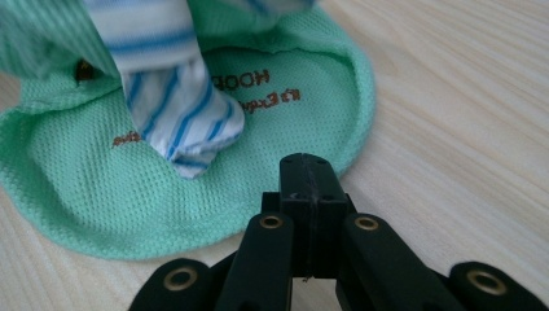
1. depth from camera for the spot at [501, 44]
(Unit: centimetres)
approx. 15.1 centimetres
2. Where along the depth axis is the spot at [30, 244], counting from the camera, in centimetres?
approx. 12.5 centimetres
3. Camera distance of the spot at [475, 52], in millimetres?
approx. 150 millimetres
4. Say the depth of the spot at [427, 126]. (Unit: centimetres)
approx. 13.6 centimetres
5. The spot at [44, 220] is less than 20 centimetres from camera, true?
yes
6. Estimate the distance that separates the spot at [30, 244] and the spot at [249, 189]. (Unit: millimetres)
approx. 101 millimetres
